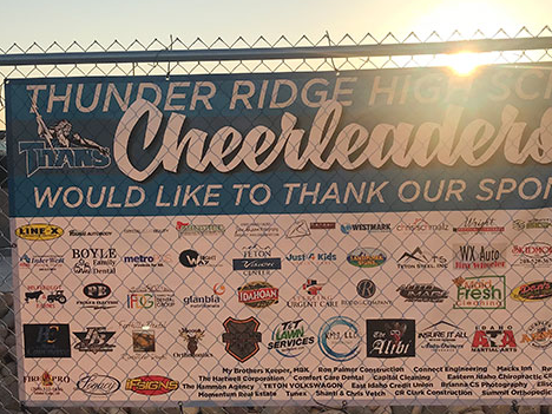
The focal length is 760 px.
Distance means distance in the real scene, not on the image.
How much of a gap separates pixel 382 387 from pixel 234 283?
842mm

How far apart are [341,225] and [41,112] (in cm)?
147

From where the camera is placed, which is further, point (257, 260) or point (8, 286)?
point (8, 286)

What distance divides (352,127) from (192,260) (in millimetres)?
947

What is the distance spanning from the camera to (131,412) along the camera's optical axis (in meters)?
4.96

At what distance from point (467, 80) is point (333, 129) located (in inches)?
24.8

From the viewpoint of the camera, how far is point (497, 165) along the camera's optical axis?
3.37 metres

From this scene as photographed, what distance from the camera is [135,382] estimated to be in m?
3.66

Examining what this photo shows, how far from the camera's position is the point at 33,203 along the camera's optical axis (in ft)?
11.7

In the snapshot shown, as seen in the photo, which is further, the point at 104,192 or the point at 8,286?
the point at 8,286

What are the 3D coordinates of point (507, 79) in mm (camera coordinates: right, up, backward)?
(1027, 565, -3342)

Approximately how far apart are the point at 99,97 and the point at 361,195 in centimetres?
127

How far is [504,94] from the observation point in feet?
11.0

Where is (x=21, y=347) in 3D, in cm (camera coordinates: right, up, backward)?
(-120, -66, -367)

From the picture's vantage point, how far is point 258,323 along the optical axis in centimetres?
355

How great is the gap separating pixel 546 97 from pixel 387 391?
1.52m

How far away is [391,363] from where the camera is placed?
138 inches

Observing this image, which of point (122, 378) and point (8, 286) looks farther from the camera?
point (8, 286)

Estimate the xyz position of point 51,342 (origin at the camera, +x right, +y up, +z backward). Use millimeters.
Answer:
(-1060, -641, -3654)

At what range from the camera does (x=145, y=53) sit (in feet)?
10.8

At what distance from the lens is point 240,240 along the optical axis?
3.49 meters
